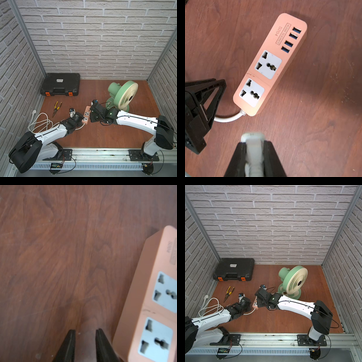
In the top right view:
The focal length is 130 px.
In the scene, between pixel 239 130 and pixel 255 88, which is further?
pixel 239 130

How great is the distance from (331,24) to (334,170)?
8.23 inches

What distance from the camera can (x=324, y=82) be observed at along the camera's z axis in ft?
0.704

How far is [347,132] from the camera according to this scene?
0.681 feet

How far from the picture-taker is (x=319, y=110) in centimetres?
21.5

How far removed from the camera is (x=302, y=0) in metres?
0.226

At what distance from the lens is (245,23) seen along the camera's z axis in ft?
0.807

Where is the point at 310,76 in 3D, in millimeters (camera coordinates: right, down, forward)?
(60, -20, 218)

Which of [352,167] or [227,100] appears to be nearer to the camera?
[352,167]

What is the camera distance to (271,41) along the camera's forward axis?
0.669 feet

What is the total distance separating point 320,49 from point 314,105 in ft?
0.282

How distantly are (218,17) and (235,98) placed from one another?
7.13 inches

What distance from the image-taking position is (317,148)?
214mm

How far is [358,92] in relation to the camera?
20.6 centimetres

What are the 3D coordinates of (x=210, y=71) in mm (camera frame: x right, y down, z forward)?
(-138, -34, 258)

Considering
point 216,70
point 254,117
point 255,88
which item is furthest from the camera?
point 216,70

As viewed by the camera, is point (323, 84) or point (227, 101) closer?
point (323, 84)

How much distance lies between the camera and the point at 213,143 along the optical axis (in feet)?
0.821

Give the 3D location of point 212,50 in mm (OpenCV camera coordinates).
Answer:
(-134, -78, 259)

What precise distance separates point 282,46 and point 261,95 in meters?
0.079

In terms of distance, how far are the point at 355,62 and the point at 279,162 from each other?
0.625 ft

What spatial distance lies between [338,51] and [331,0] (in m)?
0.083

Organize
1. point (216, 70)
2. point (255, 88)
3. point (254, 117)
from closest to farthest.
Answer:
point (255, 88) → point (254, 117) → point (216, 70)
